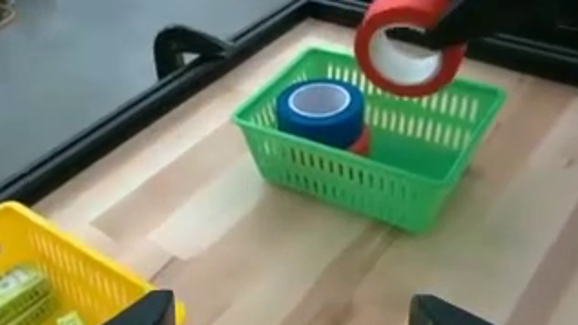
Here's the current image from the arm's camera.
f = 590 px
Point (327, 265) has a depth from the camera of 14.2 in.
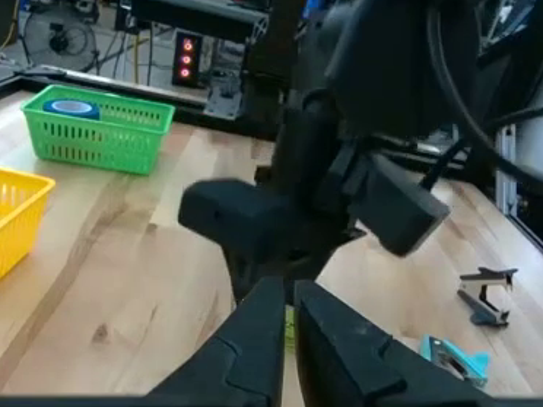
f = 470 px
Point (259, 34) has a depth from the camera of 26.5 in.
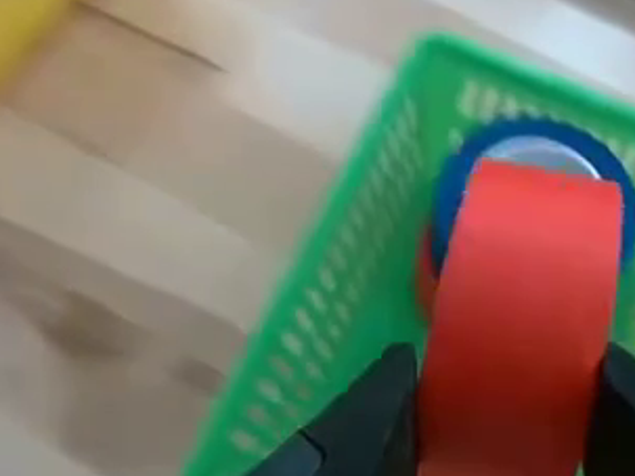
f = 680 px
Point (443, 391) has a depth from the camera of 3.8 in.
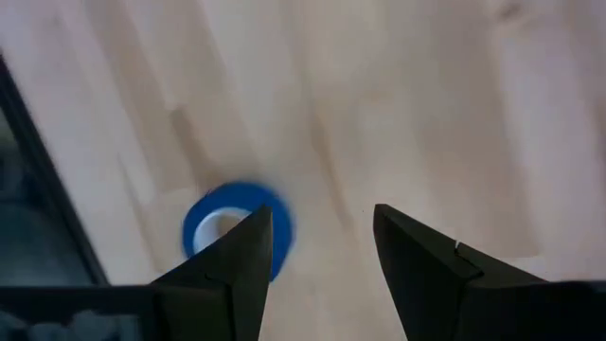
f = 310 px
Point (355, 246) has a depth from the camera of 7.3 in.
